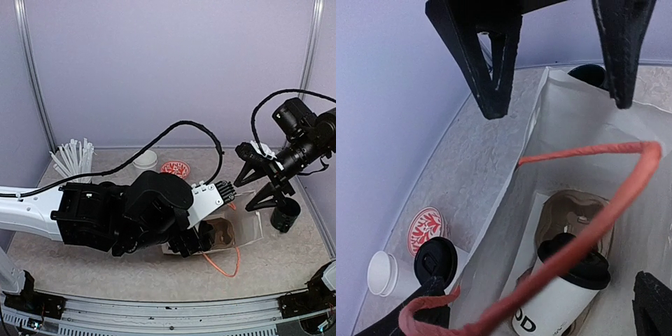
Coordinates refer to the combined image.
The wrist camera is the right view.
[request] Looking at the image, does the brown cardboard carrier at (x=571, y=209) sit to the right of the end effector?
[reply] Yep.
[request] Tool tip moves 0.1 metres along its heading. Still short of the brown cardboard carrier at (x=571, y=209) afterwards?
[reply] Yep.
